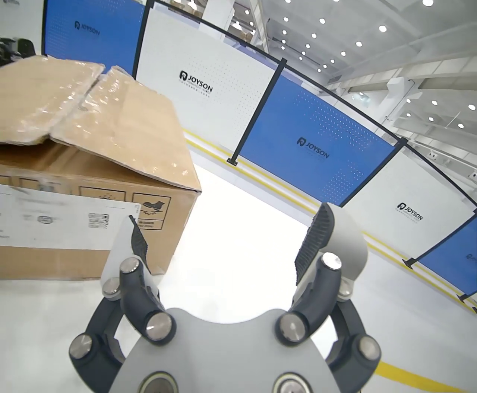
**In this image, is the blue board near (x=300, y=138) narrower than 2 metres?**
Yes.

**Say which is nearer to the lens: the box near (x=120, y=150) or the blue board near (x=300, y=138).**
The box.

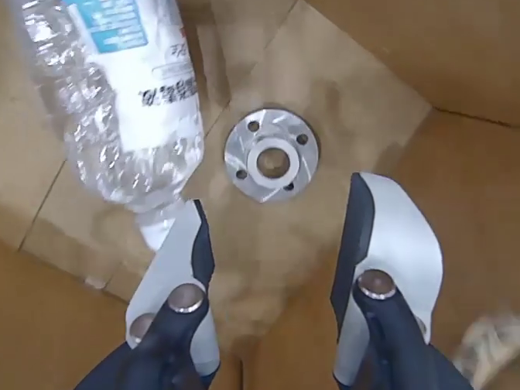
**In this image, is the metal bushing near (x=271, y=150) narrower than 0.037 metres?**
No.

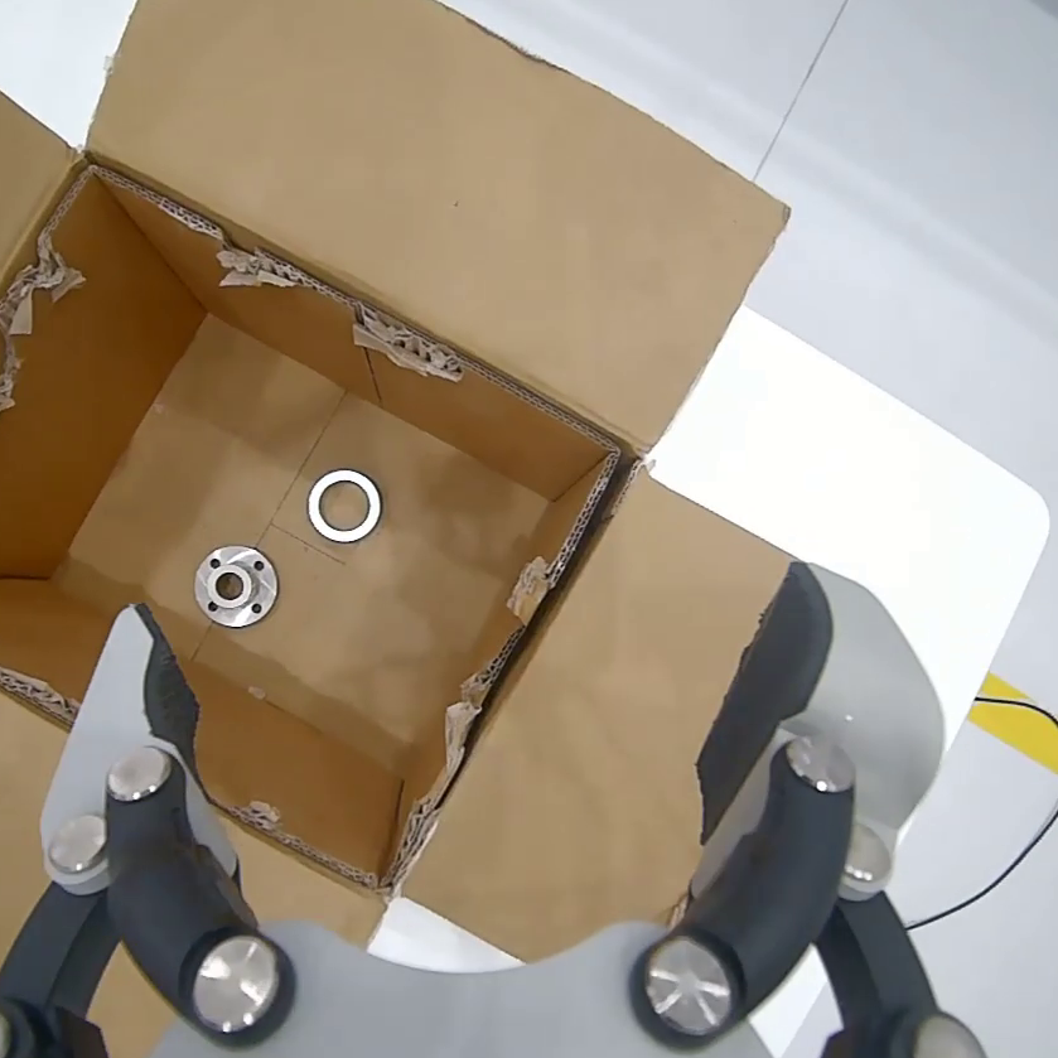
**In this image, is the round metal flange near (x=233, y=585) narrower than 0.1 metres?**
Yes.

